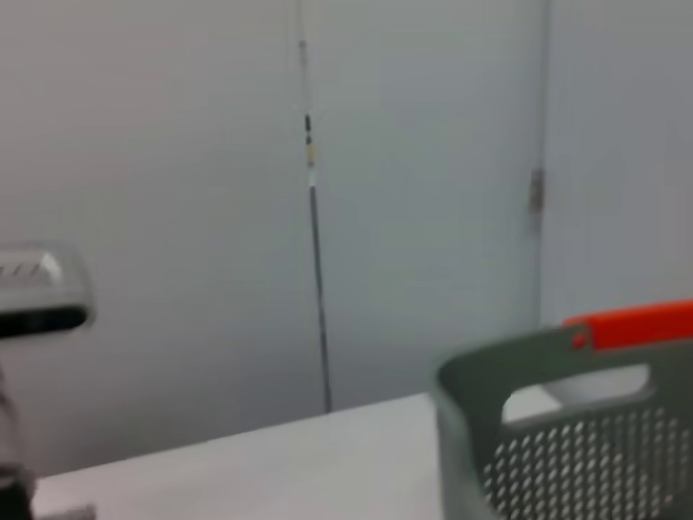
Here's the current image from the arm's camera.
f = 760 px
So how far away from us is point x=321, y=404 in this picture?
Around 35.0 inches

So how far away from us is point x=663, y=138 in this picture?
Around 24.4 inches

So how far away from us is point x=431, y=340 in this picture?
Around 35.3 inches

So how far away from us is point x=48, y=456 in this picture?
Around 32.5 inches

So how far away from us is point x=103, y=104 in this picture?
Around 28.5 inches

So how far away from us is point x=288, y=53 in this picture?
Around 29.7 inches

